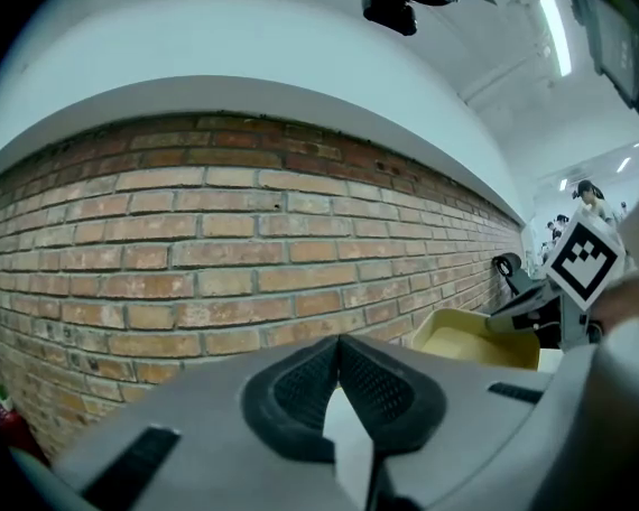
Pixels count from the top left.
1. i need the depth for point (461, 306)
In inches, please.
~22.6 inches
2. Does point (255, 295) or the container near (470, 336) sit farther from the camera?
point (255, 295)
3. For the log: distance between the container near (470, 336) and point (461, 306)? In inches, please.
~21.5 inches
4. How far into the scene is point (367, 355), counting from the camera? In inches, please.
~3.1 inches
